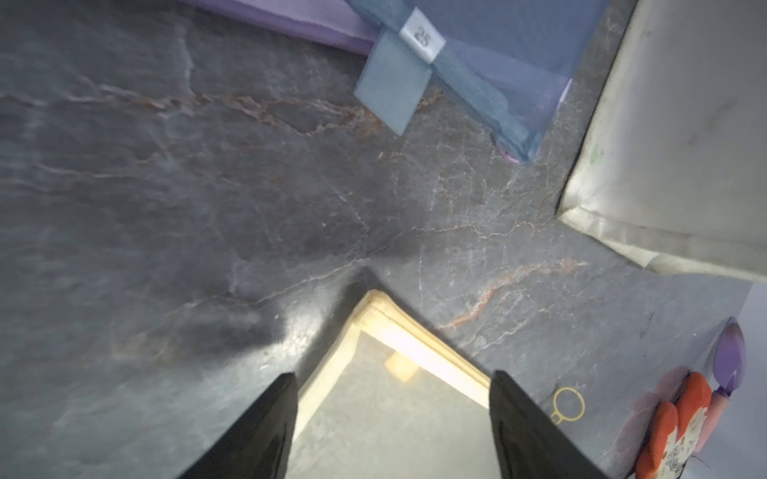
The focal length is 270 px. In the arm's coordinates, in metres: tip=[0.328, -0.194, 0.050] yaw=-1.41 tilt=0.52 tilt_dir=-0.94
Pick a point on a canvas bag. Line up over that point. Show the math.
Canvas bag: at (684, 124)
Going straight down, the gripper lands at: (354, 337)
Offset right in the picture ≈ 0.159 m
Offset up in the picture ≈ 0.090 m
Picture right, in the arm's axes = (cos(yaw), sin(yaw)) = (cos(-1.41), sin(-1.41)) = (0.160, -0.987)
Picture up, in the arm's axes = (-sin(yaw), cos(yaw)) = (0.987, 0.160)
Move = offset right × picture right + offset up × picture up = 0.159 × (0.160, -0.987) + 0.090 × (0.987, 0.160) = (0.114, -0.143) m
New position = tip + move = (0.328, -0.194) + (0.114, -0.143) = (0.442, -0.337) m
Length of the move = √(0.114² + (-0.143)²) = 0.183 m
Lined up before the move (within 0.02 m)? 0.183 ≥ 0.02, so no
